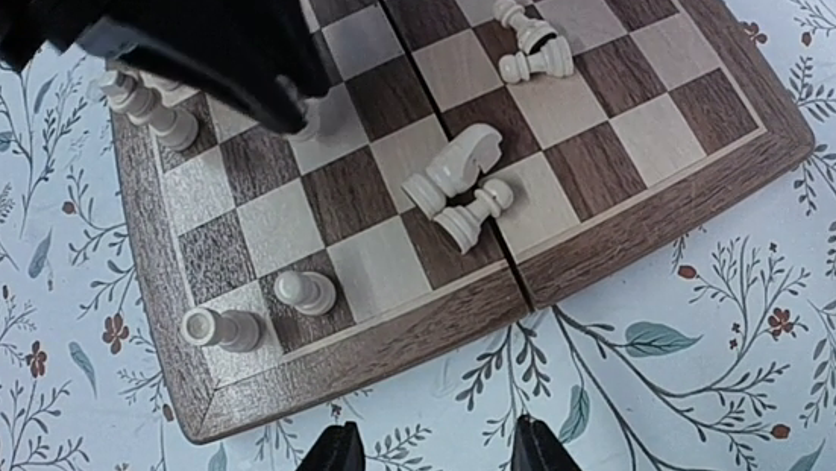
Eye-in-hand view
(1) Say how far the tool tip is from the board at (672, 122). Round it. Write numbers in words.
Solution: fifteen centimetres
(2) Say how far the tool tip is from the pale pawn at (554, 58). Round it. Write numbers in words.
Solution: fourteen centimetres
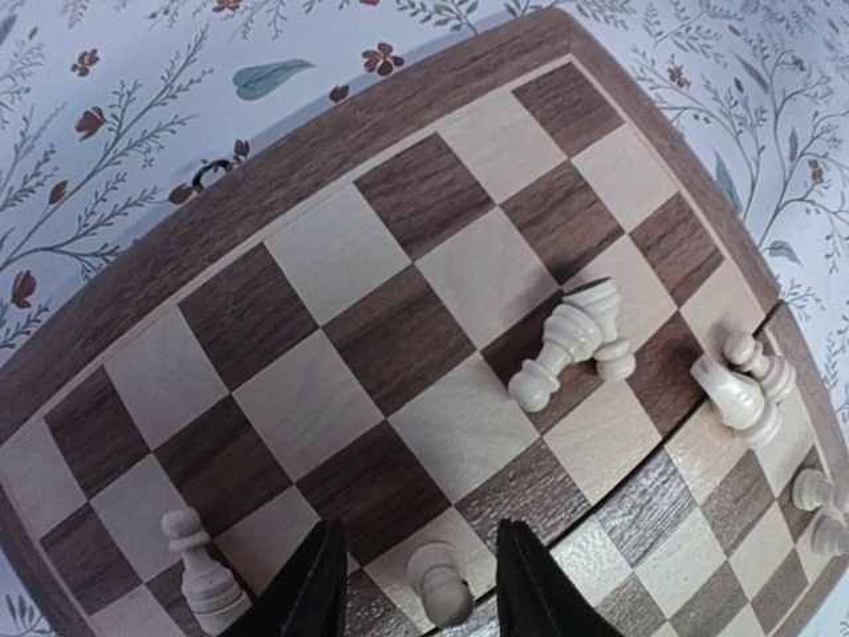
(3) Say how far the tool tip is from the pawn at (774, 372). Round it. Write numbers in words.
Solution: twelve centimetres
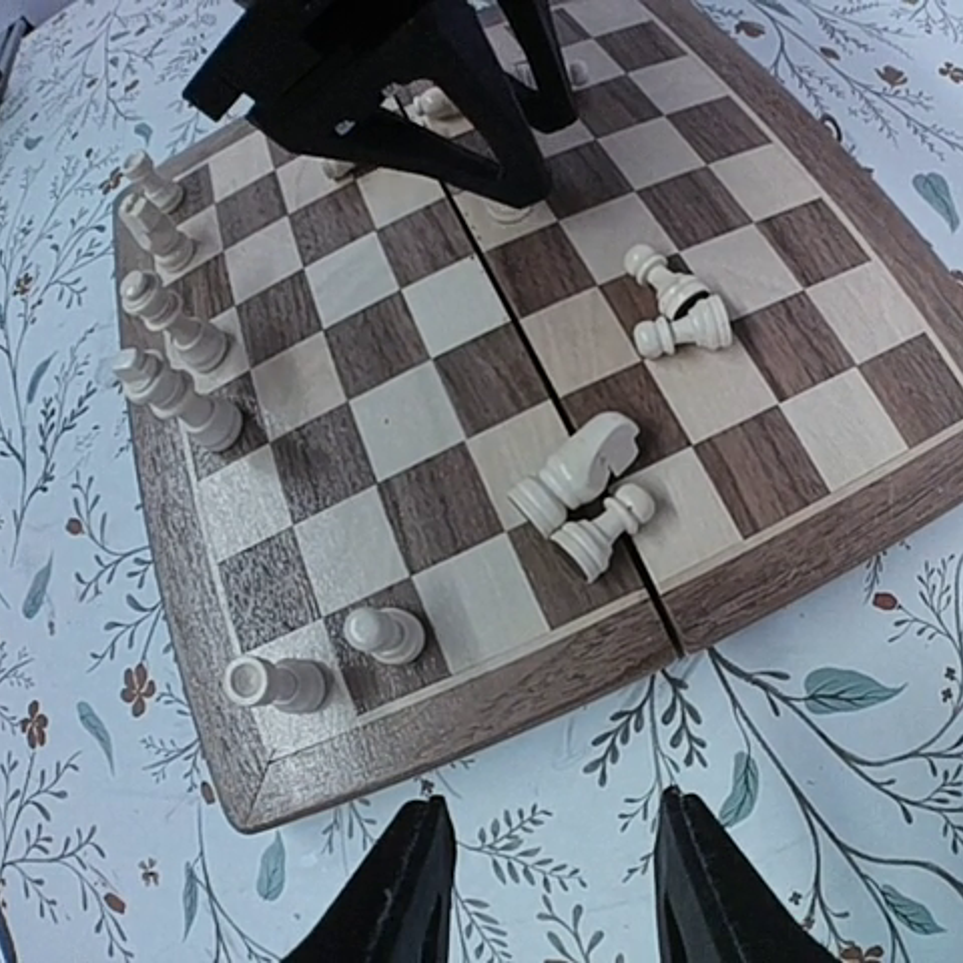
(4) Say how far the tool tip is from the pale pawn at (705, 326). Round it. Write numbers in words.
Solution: fourteen centimetres
